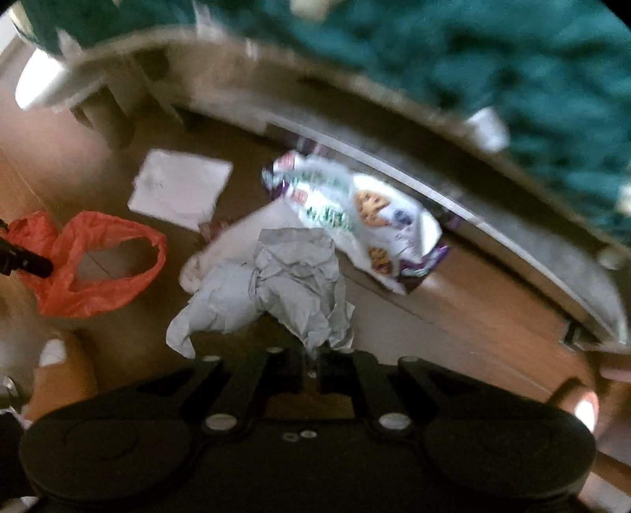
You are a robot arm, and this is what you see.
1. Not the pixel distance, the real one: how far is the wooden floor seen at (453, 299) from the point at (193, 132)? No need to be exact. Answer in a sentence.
A string stretched from the wooden floor seen at (453, 299) to the point at (193, 132) would measure 0.37 meters.
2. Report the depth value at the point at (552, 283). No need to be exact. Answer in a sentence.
The point at (552, 283) is at a depth of 0.18 meters.
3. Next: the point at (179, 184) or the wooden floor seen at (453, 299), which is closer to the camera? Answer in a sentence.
In this photo, of the point at (179, 184) and the wooden floor seen at (453, 299), the one closer to the camera is the wooden floor seen at (453, 299).
